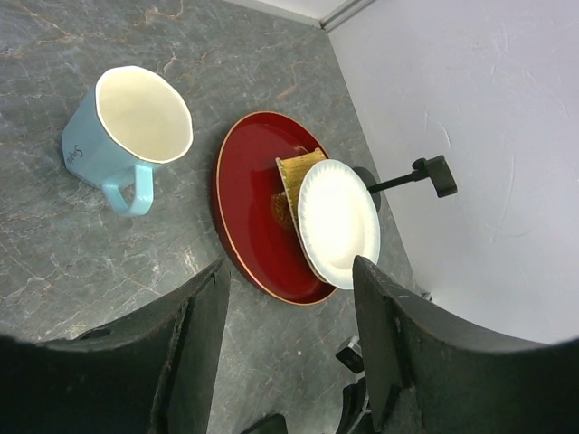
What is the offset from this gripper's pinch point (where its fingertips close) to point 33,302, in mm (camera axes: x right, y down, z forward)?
(-214, 51, 140)

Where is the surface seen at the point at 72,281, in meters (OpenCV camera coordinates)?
(-0.199, 0.057, 0.315)

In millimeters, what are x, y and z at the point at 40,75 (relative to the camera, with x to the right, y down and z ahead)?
(-243, -136, 334)

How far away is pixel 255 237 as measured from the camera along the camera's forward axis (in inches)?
19.46

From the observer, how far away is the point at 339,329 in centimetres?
59.7

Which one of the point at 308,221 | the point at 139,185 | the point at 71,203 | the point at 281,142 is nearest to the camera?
the point at 139,185

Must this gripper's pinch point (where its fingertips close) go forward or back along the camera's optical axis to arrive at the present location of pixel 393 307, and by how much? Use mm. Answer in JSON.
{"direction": "back", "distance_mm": 60}

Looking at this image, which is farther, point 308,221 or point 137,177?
point 308,221

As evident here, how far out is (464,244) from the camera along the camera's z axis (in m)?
0.823

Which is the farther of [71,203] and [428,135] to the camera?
[428,135]

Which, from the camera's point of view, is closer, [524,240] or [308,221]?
[308,221]

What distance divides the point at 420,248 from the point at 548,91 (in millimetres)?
418

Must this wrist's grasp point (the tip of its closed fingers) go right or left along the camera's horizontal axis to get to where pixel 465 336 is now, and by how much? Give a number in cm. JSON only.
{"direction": "right", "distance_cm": 3.3}

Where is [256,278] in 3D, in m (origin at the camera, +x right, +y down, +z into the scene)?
(-0.051, 0.081, 0.472)

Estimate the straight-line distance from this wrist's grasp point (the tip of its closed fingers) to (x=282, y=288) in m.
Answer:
0.363

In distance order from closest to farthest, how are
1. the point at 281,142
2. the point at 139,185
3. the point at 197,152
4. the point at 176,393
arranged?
the point at 176,393 < the point at 139,185 < the point at 197,152 < the point at 281,142

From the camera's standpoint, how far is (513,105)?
706 millimetres

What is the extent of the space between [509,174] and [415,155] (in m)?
0.199

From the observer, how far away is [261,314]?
47.5 centimetres

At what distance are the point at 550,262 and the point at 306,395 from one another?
591mm

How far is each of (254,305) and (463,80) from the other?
25.11 inches

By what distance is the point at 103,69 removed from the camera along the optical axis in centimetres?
38.5

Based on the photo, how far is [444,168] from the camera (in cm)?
63.3

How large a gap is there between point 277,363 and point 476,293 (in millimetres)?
580

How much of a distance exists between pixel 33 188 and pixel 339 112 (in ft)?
2.019

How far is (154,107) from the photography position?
0.317 metres

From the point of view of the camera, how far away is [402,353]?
0.260ft
